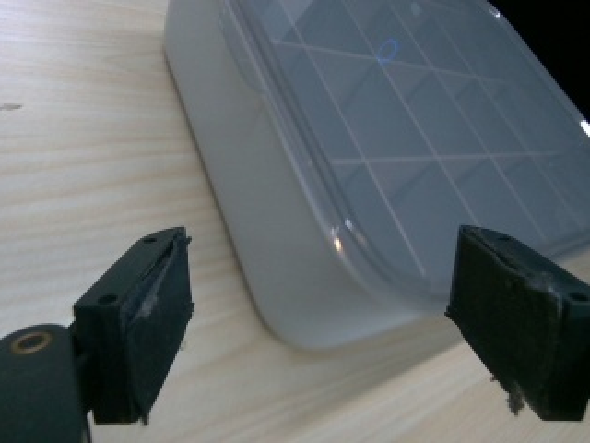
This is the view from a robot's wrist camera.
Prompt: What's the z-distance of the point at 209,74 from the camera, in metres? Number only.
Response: 0.197

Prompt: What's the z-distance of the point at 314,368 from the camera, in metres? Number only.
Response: 0.197

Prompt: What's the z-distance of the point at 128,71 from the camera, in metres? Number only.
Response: 0.228

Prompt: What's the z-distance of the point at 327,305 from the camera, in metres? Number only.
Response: 0.159

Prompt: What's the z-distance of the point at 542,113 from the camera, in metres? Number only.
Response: 0.316

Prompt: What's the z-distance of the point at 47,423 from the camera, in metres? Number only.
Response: 0.047

